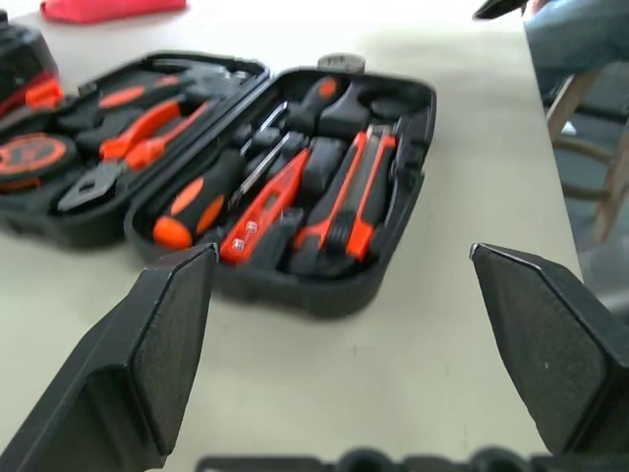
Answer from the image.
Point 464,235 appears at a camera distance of 208 mm.
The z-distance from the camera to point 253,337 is 167 mm.
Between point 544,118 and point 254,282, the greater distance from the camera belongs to point 544,118.
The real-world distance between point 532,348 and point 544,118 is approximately 296 mm.
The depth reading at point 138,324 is 63 mm.
